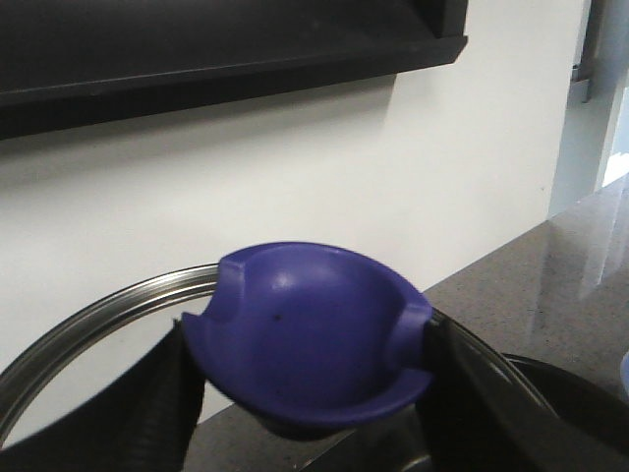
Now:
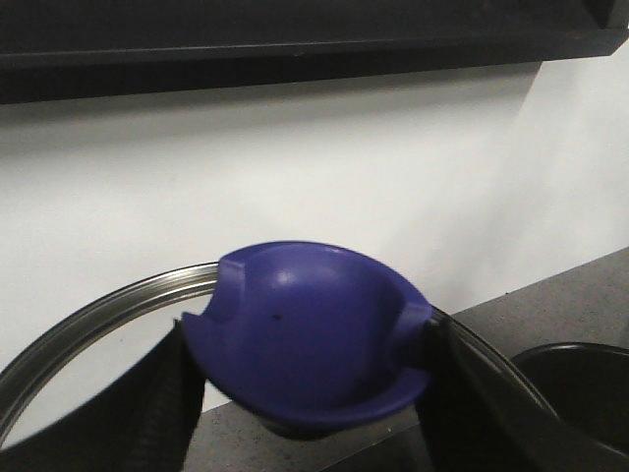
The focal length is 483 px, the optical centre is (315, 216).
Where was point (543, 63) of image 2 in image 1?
[398, 75]
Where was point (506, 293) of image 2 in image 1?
hidden
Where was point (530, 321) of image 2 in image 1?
hidden
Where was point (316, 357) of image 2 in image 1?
moved
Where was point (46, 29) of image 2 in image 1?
out of view
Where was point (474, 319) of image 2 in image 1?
hidden
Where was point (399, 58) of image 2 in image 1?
[228, 86]
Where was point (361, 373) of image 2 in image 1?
on the gripper
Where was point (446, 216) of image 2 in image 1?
[330, 236]
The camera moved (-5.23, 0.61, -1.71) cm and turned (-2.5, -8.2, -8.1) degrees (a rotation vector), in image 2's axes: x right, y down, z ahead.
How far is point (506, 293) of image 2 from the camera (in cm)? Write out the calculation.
Match in image 1: hidden, so can't triangulate
Depth ≈ 62.5 cm
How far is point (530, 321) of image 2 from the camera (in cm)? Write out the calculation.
Match in image 1: hidden, so can't triangulate
Depth ≈ 56.5 cm
